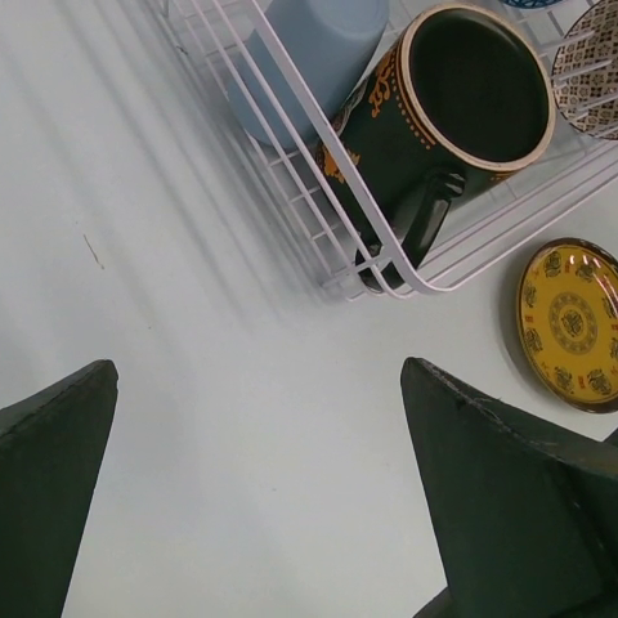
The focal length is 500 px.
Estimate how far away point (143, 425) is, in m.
0.302
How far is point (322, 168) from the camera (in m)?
0.342
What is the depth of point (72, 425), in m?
0.118
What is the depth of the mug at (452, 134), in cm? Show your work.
Real size ≈ 9.1 cm
Edge pixels: (384, 57), (496, 183)
Size in the image = √((496 - 384)² + (183 - 57)²) = 169 px
Depth = focal length × real size / size in the image = 500 × 9.1 / 169 = 26.9 cm
